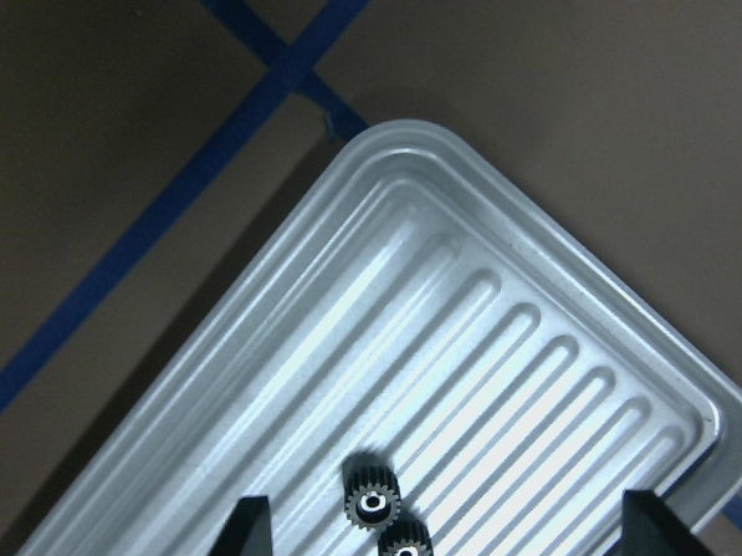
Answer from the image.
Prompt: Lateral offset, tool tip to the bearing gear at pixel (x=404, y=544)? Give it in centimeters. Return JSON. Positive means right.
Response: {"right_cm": -1.0}

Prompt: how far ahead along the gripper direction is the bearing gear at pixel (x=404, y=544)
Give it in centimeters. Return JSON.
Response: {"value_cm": 5.8}

